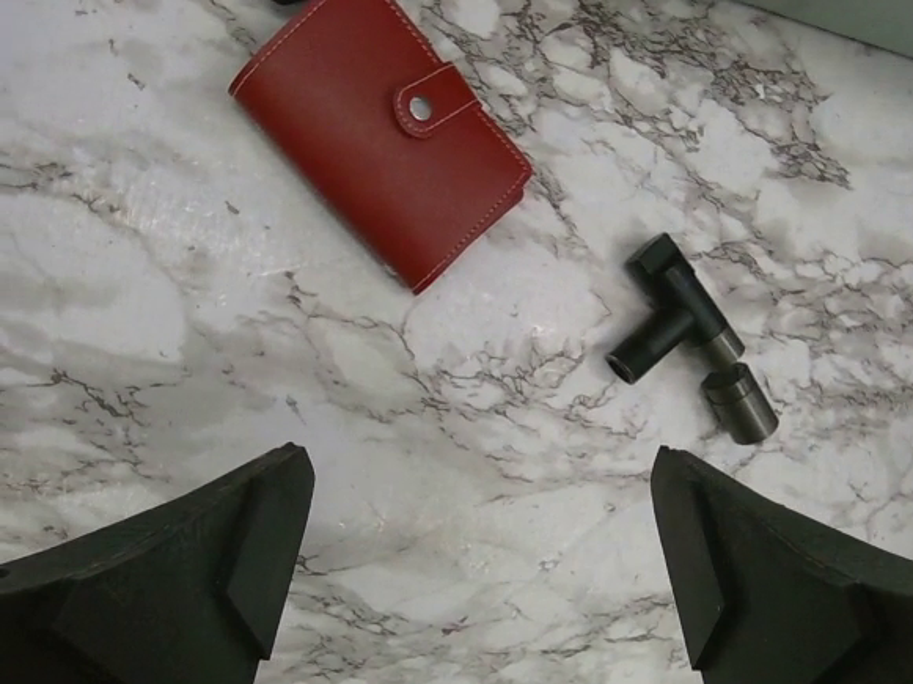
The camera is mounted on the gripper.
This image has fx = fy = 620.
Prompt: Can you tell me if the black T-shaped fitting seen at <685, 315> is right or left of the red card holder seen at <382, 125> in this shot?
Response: Right.

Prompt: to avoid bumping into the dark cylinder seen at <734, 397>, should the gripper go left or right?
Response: Left.

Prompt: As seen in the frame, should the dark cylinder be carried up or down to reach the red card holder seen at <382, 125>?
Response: Up.

